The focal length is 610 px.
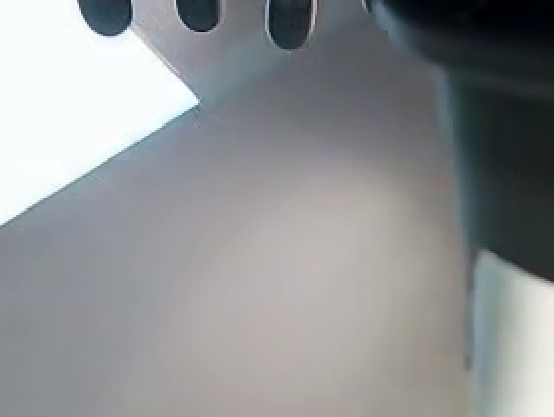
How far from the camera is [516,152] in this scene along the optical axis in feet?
0.271

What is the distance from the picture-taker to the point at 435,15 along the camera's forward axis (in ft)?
0.239

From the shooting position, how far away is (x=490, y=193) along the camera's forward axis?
9.1cm

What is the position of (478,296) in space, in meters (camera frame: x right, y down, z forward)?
(0.039, 0.017, 0.128)

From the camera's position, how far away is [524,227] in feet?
0.298

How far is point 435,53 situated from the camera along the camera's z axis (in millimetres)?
75

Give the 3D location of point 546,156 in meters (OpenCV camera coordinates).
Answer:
(0.034, -0.007, 0.081)

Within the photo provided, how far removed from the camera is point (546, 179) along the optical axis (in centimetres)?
8.3

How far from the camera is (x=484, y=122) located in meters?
0.083

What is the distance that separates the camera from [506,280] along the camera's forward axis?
4.14 inches

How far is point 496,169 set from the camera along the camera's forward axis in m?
0.087
